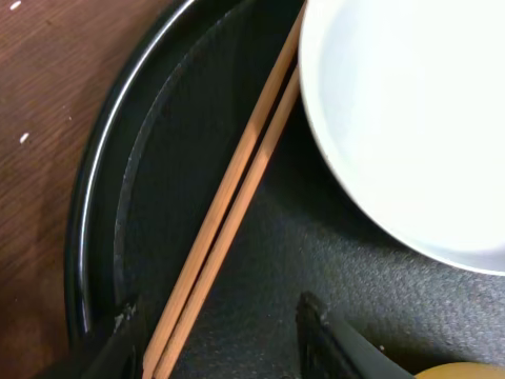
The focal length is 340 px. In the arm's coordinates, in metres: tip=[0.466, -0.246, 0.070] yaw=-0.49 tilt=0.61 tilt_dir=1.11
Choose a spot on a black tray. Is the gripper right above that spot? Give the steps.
Black tray: pixel (446, 315)
Spot straight below the gripper: (224, 281)
Gap right in the picture ≈ 0.109 m
Gap up in the picture ≈ -0.015 m
Picture right, in the arm's axes = (cos(yaw), sin(yaw)) = (cos(-0.49), sin(-0.49)) = (0.882, -0.471)
Picture up, in the arm's axes = (-sin(yaw), cos(yaw)) = (0.471, 0.882)
Move = gap right × picture right + gap up × picture up = 0.109 × (0.882, -0.471) + (-0.015) × (0.471, 0.882) = (0.089, -0.065) m
Goal = tip + move = (0.466, -0.246) + (0.089, -0.065) = (0.555, -0.311) m
Distance to move = √(0.089² + (-0.065)²) = 0.110 m
Lined up (within 0.02 m)? 0.110 ≥ 0.02, so no
